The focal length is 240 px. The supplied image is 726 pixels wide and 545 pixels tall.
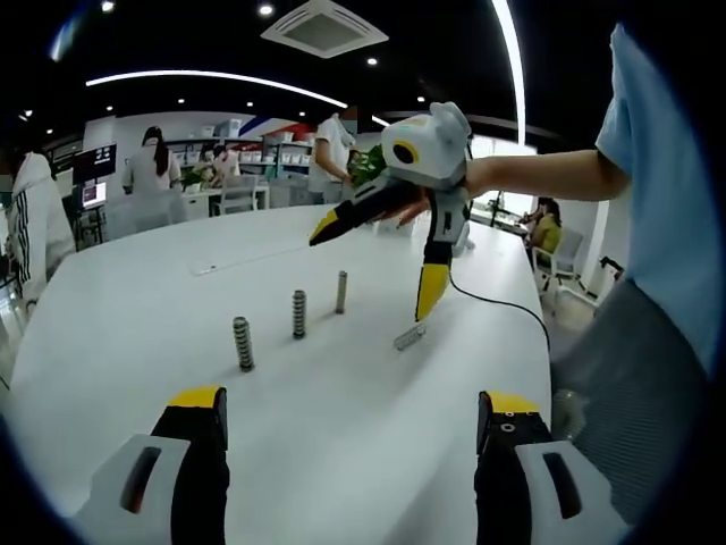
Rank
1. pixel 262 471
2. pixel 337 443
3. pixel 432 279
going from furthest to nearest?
pixel 432 279 > pixel 337 443 > pixel 262 471

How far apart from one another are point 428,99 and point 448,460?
5.47m

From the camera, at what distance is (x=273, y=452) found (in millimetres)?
139

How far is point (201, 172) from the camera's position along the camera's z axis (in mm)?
2639

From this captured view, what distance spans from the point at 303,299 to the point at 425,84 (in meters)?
4.88

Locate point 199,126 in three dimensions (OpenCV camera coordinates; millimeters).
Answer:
(-3590, -3526, 3642)

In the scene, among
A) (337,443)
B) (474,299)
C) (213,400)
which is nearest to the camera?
(213,400)

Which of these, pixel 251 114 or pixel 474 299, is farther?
pixel 251 114

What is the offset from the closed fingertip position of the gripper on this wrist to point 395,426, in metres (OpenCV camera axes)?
(0.028, 0.063, 0.060)

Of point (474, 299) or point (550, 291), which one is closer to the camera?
point (474, 299)

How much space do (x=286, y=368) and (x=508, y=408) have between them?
20.4 centimetres

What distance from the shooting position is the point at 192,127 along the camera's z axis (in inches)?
138.84

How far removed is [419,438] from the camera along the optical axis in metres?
0.17

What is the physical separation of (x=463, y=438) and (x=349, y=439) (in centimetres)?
9.9

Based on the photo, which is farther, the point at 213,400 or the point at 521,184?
the point at 521,184

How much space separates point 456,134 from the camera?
17.0 cm

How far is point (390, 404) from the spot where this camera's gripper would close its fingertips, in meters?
0.10

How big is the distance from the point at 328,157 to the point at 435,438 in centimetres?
159.0

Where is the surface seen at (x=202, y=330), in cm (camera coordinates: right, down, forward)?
(-19.5, 6.0, 25.1)

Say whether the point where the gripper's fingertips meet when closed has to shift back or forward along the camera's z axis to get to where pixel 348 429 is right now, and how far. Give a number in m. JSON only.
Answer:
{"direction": "forward", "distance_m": 0.054}

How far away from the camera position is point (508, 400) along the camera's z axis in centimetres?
8.6

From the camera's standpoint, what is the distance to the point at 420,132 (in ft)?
0.57

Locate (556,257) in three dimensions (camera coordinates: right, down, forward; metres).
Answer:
(2.026, -0.265, 1.824)

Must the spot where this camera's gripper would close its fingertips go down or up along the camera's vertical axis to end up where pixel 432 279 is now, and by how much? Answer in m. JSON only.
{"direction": "up", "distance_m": 0.061}

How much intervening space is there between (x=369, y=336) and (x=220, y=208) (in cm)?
295.0

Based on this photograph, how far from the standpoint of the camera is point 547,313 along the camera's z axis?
6.554 ft

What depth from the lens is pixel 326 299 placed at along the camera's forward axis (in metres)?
0.37
